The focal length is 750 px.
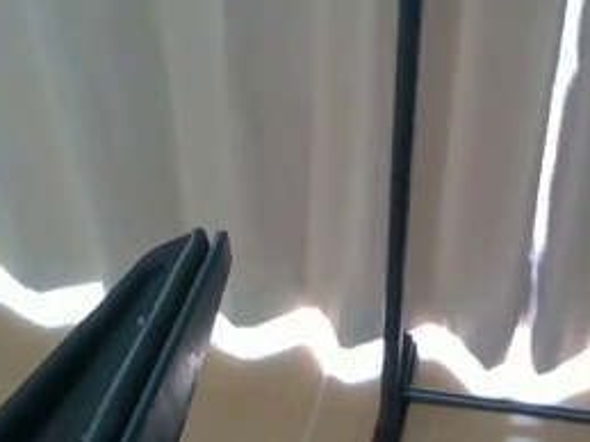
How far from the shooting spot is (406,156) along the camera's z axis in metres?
0.785

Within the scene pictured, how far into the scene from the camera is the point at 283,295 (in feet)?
3.818

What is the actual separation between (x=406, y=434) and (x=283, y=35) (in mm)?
553

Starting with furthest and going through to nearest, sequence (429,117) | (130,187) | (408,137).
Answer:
1. (130,187)
2. (429,117)
3. (408,137)

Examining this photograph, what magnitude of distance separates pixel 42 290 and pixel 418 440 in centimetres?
68.0

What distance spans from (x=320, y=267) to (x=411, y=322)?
0.523ft

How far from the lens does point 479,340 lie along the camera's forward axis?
1110 millimetres

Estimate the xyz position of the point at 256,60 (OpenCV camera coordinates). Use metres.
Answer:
(-0.043, -0.200, 0.976)

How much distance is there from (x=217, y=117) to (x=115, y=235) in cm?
30.4

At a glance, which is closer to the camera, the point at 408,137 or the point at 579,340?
the point at 408,137

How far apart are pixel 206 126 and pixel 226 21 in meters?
0.151

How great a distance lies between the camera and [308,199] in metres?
1.055

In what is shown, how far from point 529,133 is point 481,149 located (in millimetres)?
65

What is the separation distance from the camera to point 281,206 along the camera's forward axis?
3.536 feet

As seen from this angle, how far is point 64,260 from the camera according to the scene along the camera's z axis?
4.233 feet

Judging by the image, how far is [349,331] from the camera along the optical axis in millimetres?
1151

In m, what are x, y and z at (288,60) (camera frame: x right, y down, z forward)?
(-0.003, -0.198, 0.957)

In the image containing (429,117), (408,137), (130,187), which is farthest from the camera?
(130,187)

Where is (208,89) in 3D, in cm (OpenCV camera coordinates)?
(-10.5, -16.8, 102.0)

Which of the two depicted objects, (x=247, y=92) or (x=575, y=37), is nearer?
(x=575, y=37)

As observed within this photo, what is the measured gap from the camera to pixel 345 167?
100.8cm

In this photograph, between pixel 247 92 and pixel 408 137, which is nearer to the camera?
pixel 408 137

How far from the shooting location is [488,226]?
101.1 centimetres
